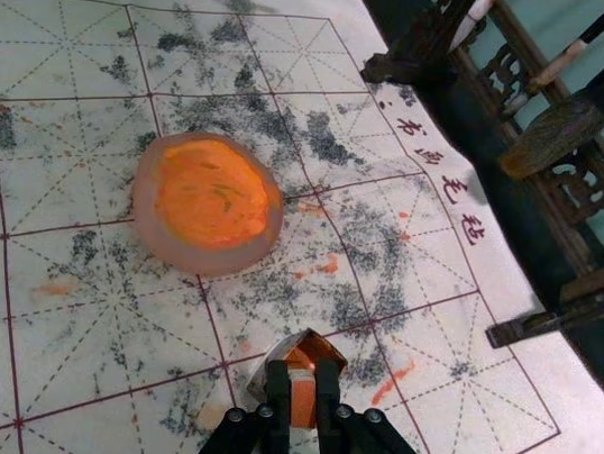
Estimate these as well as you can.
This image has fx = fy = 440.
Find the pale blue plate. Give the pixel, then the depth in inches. I can't spot any pale blue plate.
What's nearer the camera in this picture, the spot at pixel x=195, y=366 or the pinkish-orange block? Use a full sentence. Of the two, the spot at pixel x=195, y=366 and the pinkish-orange block, the one nearest the camera is the pinkish-orange block.
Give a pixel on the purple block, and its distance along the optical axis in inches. I can't tell, because I don't see any purple block.
In terms of distance from the camera, does the spot at pixel x=364, y=223 exceed the spot at pixel x=201, y=7? Write 1 for yes and 0 for no. 0
